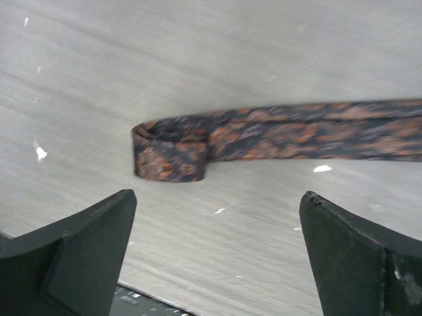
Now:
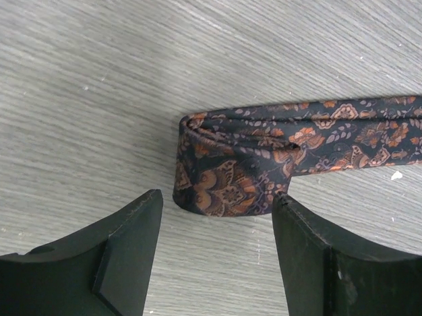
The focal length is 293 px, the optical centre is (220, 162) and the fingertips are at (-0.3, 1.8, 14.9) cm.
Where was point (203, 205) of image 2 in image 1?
[142, 173]
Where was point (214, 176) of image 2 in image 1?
[143, 156]
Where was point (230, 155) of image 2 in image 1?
[149, 144]
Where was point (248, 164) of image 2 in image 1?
[160, 149]
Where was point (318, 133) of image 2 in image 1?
[232, 131]
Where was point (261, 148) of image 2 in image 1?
[168, 140]
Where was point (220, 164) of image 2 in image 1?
[145, 149]
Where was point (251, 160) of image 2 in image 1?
[161, 147]
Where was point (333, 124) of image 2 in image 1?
[244, 125]
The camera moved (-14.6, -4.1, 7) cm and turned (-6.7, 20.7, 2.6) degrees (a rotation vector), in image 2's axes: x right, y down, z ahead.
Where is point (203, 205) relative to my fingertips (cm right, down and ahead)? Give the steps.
In image 1: (142, 173)
Lens distortion: small
Without the rotation = (142, 173) rotated by (6.7, -20.7, -2.6) degrees = (10, 144)
Shift in x = 10 - 203 = -193 px
Pixels from centre = 10 - 220 = -210 px
Depth = (focal length × move right - pixels from centre × move ahead) / shift = (293 × (-14.6) - (-210) × 7) / (-193) = (-4277.8 - (-1470)) / (-193) = -2807.8 / (-193) = 14.5 cm
Right of the camera = (x - centre x) × depth / focal length = (203 - 220) × 14.5 / 293 = -0.8 cm
Down from the camera = (y - centre y) × depth / focal length = (205 - 162) × 14.5 / 293 = 2.1 cm
From the fingertips = (right, down, depth) - fingertips = (-0.8, 2.1, 14.5) - (-0.3, 1.8, 14.9) = (-0.5, 0.3, -0.4) cm
If I closed now, would that point be between the fingertips? yes
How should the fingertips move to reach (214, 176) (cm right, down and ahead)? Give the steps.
In image 1: (143, 156)
Lens distortion: small
Without the rotation = (143, 156) rotated by (6.7, -20.7, -2.6) degrees = (9, 124)
Shift in x = 9 - 214 = -205 px
Pixels from centre = 9 - 220 = -211 px
Depth = (focal length × move right - pixels from centre × move ahead) / shift = (293 × (-14.6) - (-211) × 7) / (-205) = (-4277.8 - (-1477)) / (-205) = -2800.8 / (-205) = 13.7 cm
Right of the camera = (x - centre x) × depth / focal length = (214 - 220) × 13.7 / 293 = -0.3 cm
Down from the camera = (y - centre y) × depth / focal length = (176 - 162) × 13.7 / 293 = 0.7 cm
From the fingertips = (right, down, depth) - fingertips = (-0.3, 0.7, 13.7) - (-0.3, 1.8, 14.9) = (0.0, -1.1, -1.2) cm
If I closed now, would that point be between the fingertips? maybe
